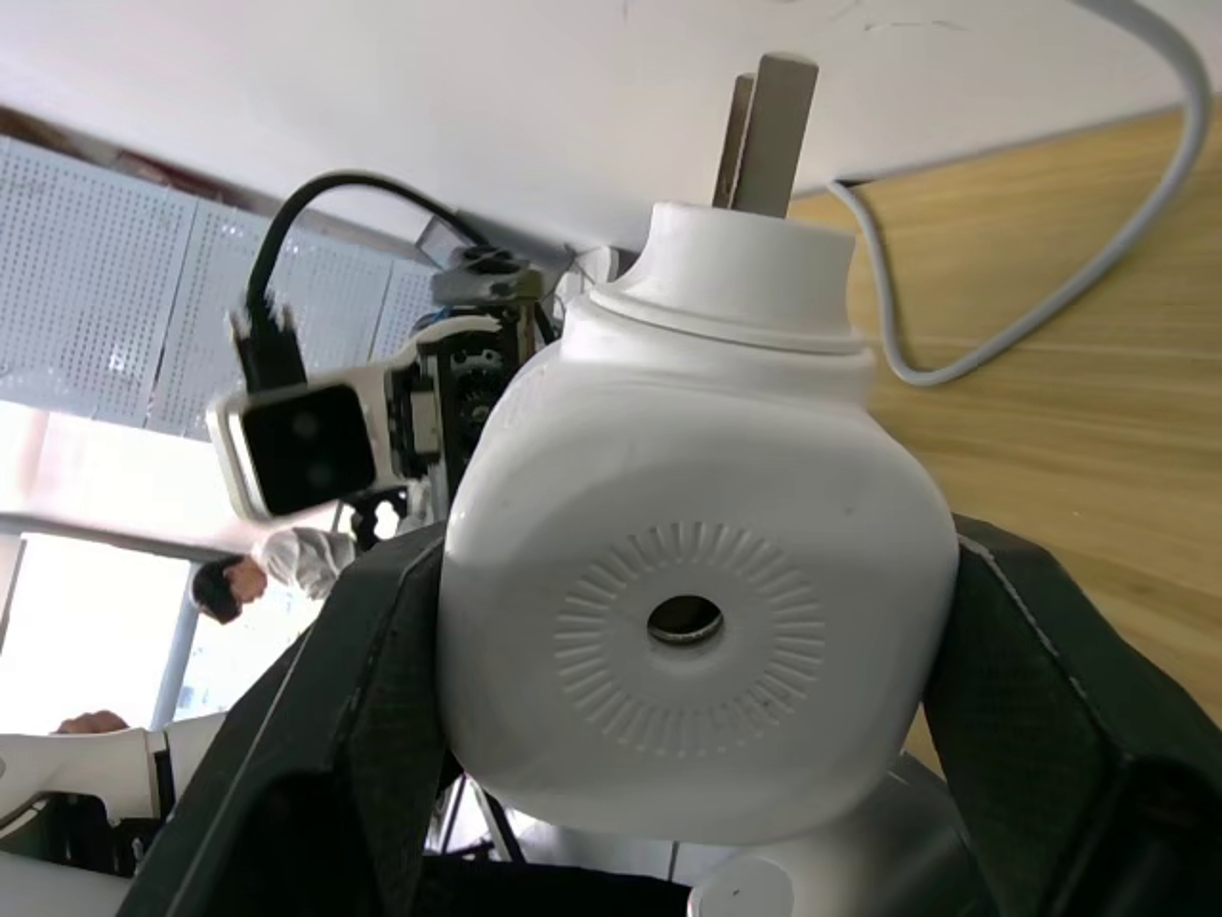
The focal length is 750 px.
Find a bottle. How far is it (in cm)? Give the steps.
Location: (697, 572)
Edge pixels: (657, 836), (753, 215)
Span in the image = √((753 − 657)² + (836 − 215)²) = 628 px
Physical span ≈ 7.3 cm
Depth = focal length × physical span / span in the image = 750 × 7.3 / 628 = 8.7 cm
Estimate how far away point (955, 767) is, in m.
0.08
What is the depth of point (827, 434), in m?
0.08
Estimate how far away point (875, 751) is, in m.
0.09
